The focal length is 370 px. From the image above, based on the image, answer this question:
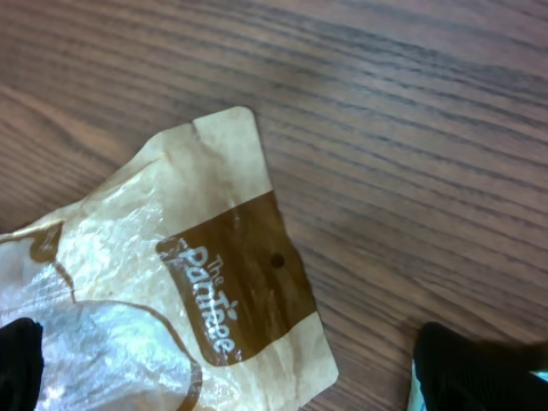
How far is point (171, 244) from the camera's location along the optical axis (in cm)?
16.3

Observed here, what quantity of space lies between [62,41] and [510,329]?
0.265 m

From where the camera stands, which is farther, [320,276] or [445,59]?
[320,276]

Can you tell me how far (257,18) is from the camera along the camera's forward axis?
6.60 inches

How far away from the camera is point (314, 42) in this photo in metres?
0.169

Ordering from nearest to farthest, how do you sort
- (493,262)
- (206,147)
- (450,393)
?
(450,393), (206,147), (493,262)

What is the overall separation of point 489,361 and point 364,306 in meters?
0.125

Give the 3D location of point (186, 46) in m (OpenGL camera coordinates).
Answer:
(-0.042, 0.076, -0.172)

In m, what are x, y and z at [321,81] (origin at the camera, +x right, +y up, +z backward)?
(0.021, 0.057, -0.172)

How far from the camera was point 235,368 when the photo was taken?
0.573ft

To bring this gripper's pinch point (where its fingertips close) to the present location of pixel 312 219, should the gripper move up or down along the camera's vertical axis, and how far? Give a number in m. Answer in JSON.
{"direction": "up", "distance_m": 0.027}

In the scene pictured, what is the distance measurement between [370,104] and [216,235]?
9.2 centimetres

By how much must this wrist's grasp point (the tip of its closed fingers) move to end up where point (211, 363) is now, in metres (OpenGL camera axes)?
(-0.020, -0.041, -0.080)

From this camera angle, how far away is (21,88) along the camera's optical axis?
0.181m

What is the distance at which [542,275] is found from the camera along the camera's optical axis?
187 millimetres

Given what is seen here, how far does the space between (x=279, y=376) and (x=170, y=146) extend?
0.404ft

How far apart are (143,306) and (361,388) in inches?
4.99

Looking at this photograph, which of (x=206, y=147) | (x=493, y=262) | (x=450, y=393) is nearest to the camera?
(x=450, y=393)

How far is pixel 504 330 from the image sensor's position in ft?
0.639

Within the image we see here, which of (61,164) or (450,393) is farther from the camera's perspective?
(61,164)

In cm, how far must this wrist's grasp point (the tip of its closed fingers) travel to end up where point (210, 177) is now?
8.8

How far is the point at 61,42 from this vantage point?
17.4 cm

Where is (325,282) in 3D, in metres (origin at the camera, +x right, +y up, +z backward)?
(0.026, -0.040, -0.195)

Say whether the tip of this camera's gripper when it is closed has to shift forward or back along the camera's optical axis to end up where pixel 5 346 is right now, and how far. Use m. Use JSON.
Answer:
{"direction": "back", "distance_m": 0.017}

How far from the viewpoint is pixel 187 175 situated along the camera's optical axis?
0.531 ft

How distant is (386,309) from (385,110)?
10.0 centimetres
